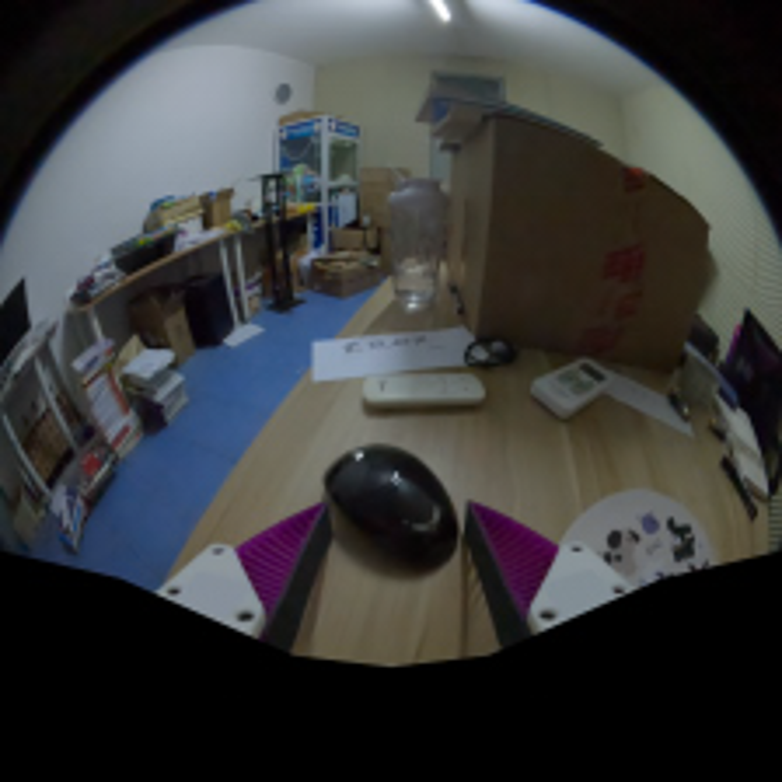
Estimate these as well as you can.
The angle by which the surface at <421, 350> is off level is 1°.
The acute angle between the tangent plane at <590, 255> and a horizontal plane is 89°.
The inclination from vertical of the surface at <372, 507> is 57°.
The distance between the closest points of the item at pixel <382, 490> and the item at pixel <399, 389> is 7.9 centimeters.
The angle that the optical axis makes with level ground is 37°.
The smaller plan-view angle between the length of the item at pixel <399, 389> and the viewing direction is 87°.
